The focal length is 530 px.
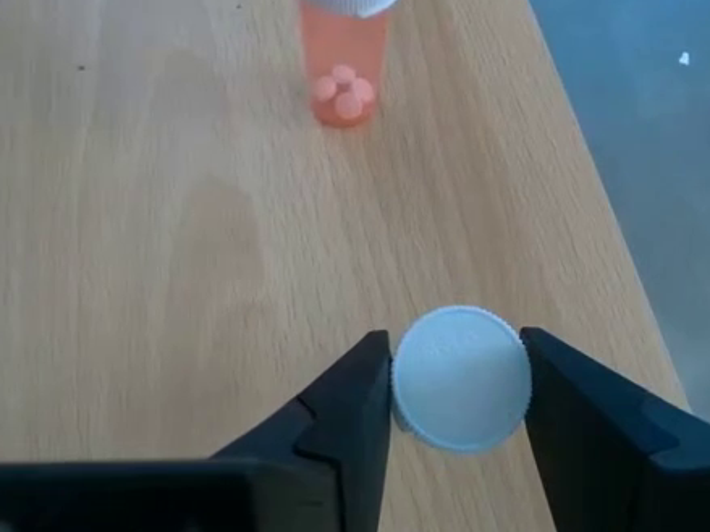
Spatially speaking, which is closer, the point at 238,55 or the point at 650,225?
the point at 238,55

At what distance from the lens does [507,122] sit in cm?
17.4

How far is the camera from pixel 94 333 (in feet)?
0.505

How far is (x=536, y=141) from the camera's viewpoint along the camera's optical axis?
0.173 m

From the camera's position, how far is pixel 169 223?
16.2cm

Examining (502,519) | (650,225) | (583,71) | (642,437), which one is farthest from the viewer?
(583,71)

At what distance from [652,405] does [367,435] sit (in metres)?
0.040

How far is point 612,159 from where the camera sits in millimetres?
1259

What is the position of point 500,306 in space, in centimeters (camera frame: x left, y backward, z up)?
(-4.5, -15.8, -1.2)

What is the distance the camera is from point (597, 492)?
2.62 inches

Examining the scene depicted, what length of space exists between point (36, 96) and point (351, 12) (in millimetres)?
110

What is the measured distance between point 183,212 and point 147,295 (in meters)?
0.026

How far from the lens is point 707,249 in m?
1.208

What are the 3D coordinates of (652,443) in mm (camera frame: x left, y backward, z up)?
(-35, -57, -21)

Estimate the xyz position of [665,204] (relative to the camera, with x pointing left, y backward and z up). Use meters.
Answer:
(-0.782, -1.235, 0.155)

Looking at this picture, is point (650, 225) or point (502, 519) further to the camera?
point (650, 225)

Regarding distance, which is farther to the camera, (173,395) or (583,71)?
(583,71)

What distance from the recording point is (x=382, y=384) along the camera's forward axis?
8.5cm

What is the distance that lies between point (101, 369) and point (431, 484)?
96 millimetres

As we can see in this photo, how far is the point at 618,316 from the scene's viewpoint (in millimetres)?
158

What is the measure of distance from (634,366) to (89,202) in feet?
0.566

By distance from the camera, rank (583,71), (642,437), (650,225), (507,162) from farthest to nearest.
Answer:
(583,71)
(650,225)
(507,162)
(642,437)

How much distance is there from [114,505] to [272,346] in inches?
4.59
